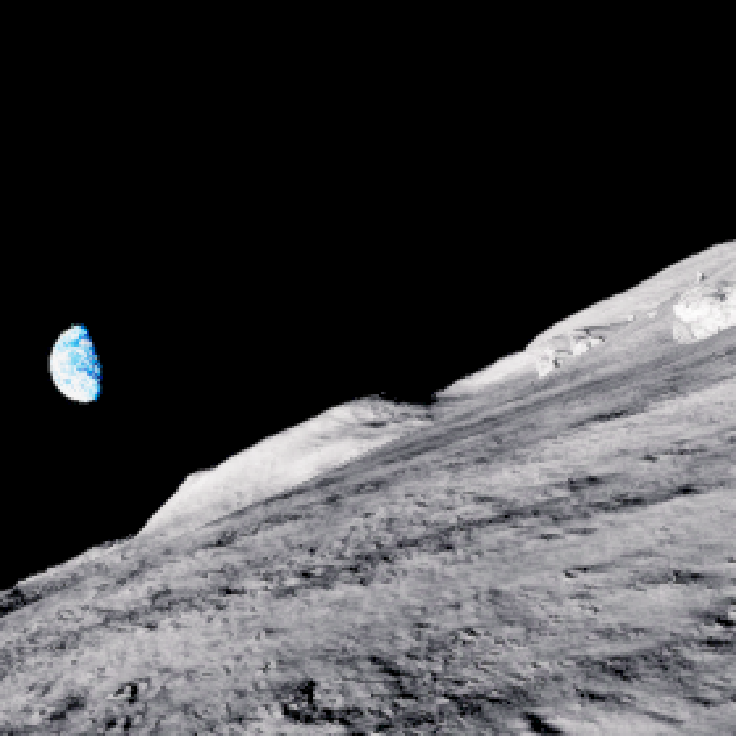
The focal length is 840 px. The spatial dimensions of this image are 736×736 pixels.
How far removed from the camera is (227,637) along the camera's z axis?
32.8m

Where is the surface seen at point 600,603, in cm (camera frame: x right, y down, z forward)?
(630, 647, 2199)

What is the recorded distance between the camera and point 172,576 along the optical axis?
57.7 metres

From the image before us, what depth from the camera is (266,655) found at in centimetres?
2807

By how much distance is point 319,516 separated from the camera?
194ft

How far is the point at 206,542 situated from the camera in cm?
7140

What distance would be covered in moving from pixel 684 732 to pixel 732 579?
6.97 m

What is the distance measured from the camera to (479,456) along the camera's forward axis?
189 feet

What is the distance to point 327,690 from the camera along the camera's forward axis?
890 inches

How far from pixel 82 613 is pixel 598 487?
3982cm

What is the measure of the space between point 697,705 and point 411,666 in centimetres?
879

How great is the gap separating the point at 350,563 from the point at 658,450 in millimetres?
14396

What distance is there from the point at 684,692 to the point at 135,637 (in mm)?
31375

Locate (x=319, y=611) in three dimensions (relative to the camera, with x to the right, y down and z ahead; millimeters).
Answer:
(-1907, 9599, 31472)

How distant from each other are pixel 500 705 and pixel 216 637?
18437mm

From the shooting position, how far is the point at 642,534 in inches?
1036

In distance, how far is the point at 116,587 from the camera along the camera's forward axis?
64957 millimetres

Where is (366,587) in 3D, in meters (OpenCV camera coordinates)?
(-0.06, 8.89, 32.40)
